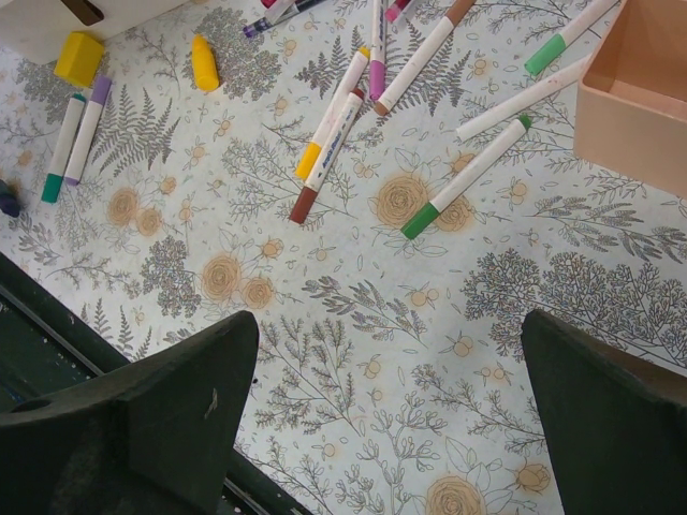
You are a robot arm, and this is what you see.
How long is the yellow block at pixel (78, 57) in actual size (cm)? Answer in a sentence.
Physically, the yellow block at pixel (78, 57) is about 6.0 cm in length.
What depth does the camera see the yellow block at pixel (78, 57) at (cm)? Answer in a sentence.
The yellow block at pixel (78, 57) is at a depth of 49.4 cm.
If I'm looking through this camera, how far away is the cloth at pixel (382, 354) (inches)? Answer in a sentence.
In this image, the depth of the cloth at pixel (382, 354) is roughly 13.5 in.
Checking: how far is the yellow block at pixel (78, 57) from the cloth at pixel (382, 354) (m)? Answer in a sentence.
The distance of the yellow block at pixel (78, 57) from the cloth at pixel (382, 354) is about 0.464 m.
